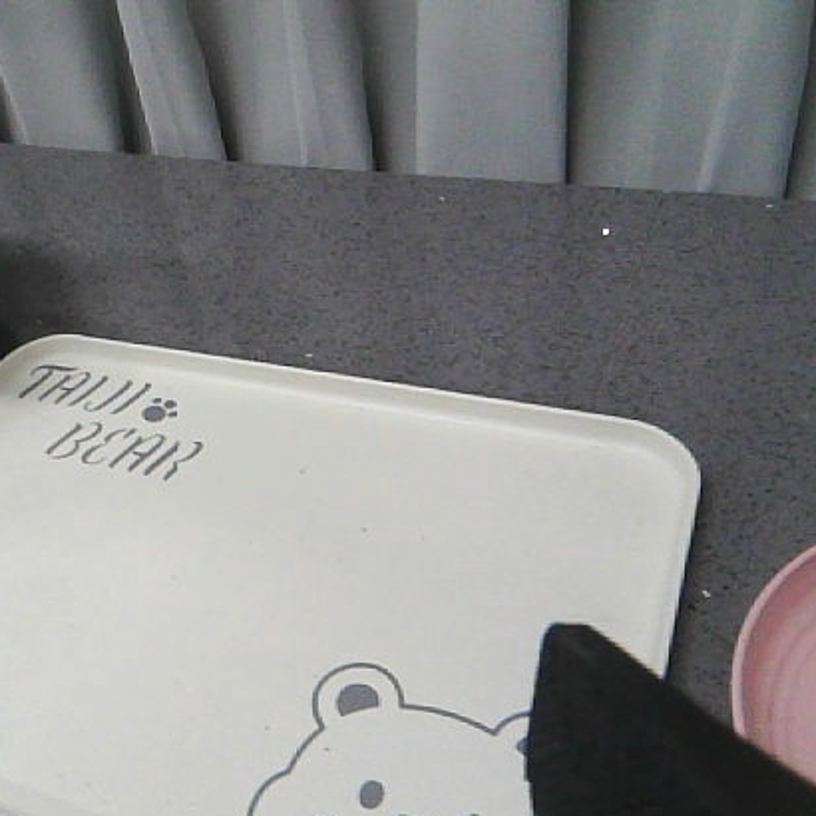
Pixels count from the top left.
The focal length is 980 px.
Operator: Say the tray at (261, 592) is blown leftward. Does it drift toward the edge or the middle of the image? Format: JSON
Robot: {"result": "the edge"}
Operator: Splitting the photo down the middle, which half would be safe to throw away if the tray at (261, 592) is needed, right or left? Format: JSON
Robot: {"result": "right"}
